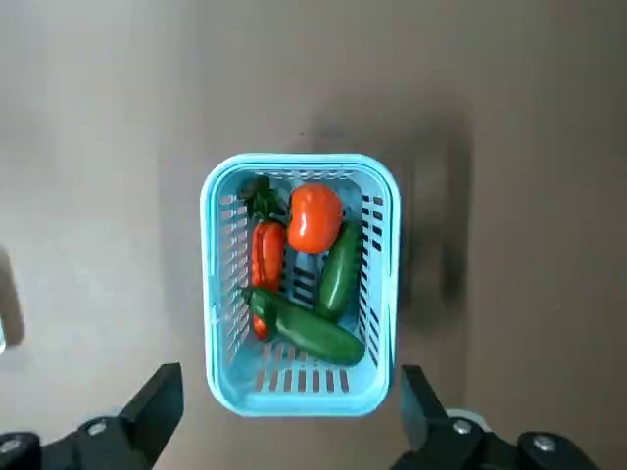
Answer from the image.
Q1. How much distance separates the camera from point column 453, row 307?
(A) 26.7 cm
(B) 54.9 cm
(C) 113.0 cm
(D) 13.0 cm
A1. (B) 54.9 cm

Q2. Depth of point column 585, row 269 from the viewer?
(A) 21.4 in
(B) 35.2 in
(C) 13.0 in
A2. (A) 21.4 in

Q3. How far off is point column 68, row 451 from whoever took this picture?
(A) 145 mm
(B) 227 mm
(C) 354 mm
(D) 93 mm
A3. (D) 93 mm

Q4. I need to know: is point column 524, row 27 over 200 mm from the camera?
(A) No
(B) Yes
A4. (B) Yes

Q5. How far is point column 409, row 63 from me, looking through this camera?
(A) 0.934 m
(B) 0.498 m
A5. (B) 0.498 m

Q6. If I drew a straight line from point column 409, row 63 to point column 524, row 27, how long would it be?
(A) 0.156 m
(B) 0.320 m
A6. (A) 0.156 m

